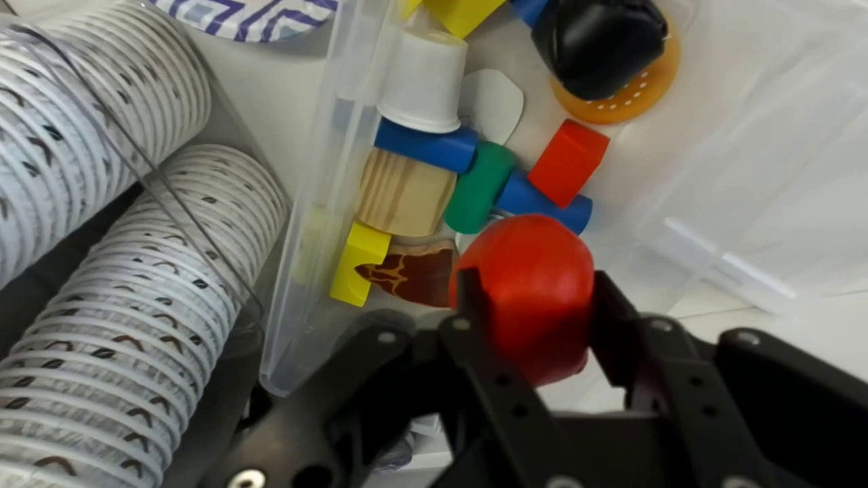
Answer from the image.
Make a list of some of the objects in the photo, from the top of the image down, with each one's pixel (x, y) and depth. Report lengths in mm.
- black plastic object: [595, 48]; 219 mm
- white plastic cup: [422, 88]; 269 mm
- stacked paper cups: [64, 148]; 216 mm
- wooden block: [454, 151]; 300 mm
- red block: [575, 152]; 293 mm
- clear plastic bin: [749, 177]; 331 mm
- wooden block: [476, 192]; 324 mm
- wooden block: [399, 195]; 350 mm
- wooden block: [519, 196]; 320 mm
- yellow block: [365, 245]; 368 mm
- wooden block: [420, 274]; 389 mm
- stacked paper cups: [102, 390]; 220 mm

